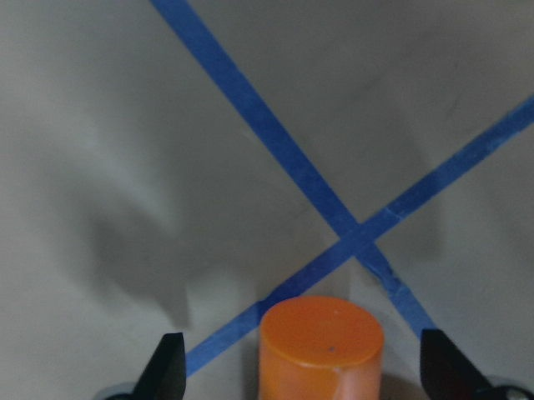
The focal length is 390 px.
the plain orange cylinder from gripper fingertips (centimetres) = 2
